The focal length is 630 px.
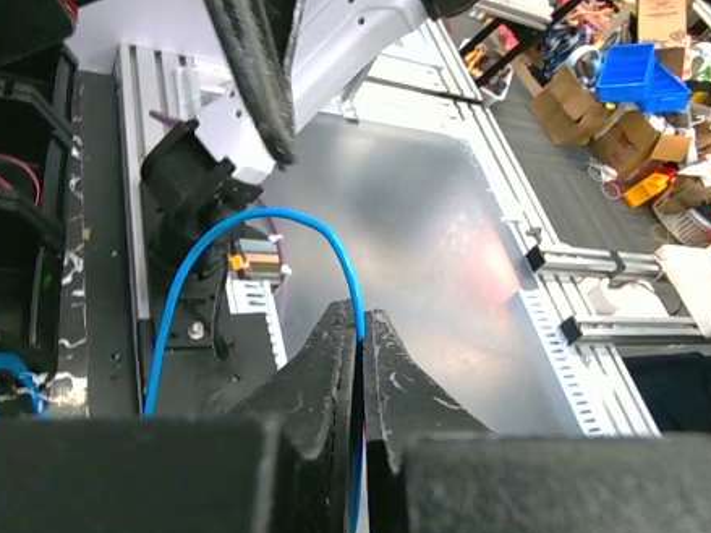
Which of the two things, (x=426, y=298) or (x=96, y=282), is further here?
(x=426, y=298)

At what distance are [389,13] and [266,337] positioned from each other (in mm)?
311

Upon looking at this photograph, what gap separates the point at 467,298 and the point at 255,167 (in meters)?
0.361

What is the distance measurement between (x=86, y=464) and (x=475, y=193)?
890 millimetres

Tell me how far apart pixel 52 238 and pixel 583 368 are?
597mm

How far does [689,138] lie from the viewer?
2.824 m

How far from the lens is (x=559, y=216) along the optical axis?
251.0 cm

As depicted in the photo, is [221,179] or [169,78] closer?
[221,179]

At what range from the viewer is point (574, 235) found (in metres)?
2.469

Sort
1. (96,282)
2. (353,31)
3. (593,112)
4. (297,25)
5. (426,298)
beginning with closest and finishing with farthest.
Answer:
1. (297,25)
2. (353,31)
3. (96,282)
4. (426,298)
5. (593,112)

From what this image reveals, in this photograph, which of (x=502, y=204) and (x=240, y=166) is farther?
(x=502, y=204)

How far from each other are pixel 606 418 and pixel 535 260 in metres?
0.221

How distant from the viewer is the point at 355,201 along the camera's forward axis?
0.779m

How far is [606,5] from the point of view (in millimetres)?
3174

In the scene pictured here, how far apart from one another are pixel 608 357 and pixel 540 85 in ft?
8.209

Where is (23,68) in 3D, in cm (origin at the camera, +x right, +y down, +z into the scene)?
(-34.7, -20.7, 65.4)

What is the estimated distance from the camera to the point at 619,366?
789 mm

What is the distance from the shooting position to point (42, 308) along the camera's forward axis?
1.569 feet

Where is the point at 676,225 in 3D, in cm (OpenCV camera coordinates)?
(146.6, -18.5, 283.0)

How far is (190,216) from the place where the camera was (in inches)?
19.68

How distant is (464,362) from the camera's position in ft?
2.277

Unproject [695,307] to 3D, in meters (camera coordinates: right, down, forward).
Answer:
(0.488, 0.058, 0.891)

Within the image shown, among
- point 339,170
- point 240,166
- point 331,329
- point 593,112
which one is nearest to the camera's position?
point 331,329
